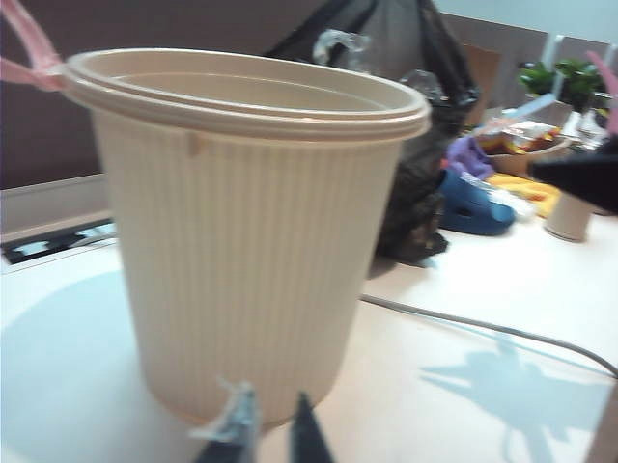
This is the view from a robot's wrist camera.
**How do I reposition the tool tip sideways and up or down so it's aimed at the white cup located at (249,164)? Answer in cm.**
left: 2.7 centimetres, then up: 0.0 centimetres

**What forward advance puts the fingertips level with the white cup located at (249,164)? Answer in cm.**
15.1 centimetres

